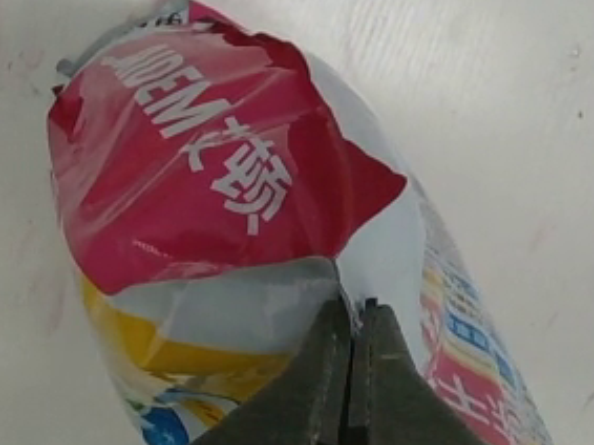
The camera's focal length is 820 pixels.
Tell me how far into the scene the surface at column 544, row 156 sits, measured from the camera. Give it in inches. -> It's 19.4in away.
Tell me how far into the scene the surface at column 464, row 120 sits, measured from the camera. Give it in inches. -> It's 18.5in away.
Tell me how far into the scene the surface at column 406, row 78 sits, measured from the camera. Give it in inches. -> It's 17.8in away.
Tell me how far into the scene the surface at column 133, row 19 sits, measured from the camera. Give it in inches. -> It's 15.9in away.
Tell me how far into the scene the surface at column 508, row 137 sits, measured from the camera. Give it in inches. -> It's 19.0in away.
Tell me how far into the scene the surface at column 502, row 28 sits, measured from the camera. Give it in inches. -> It's 18.1in away.
